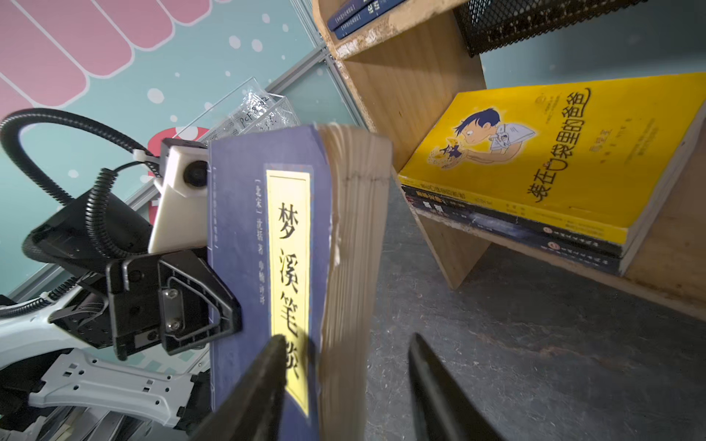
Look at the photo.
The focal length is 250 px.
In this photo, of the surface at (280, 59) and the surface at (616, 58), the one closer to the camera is the surface at (616, 58).
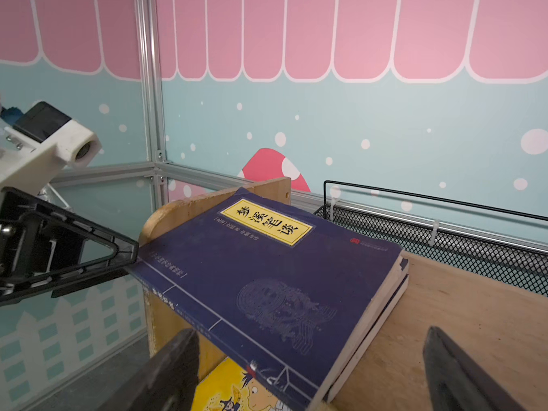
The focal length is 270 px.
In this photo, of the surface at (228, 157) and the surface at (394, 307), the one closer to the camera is the surface at (394, 307).
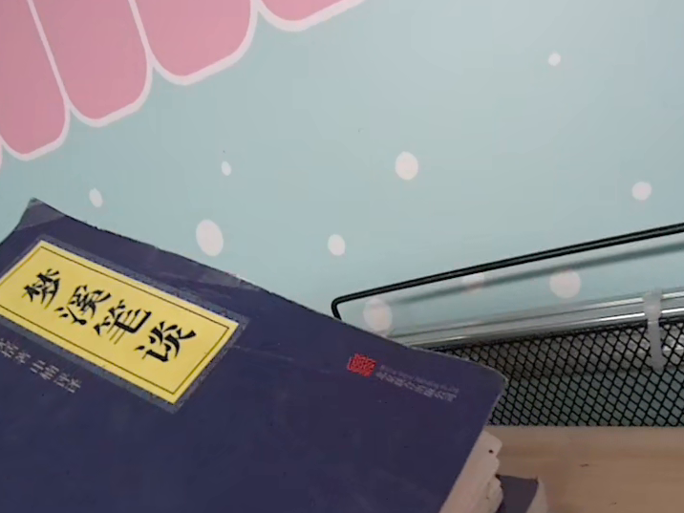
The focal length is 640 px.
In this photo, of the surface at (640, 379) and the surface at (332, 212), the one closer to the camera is the surface at (640, 379).
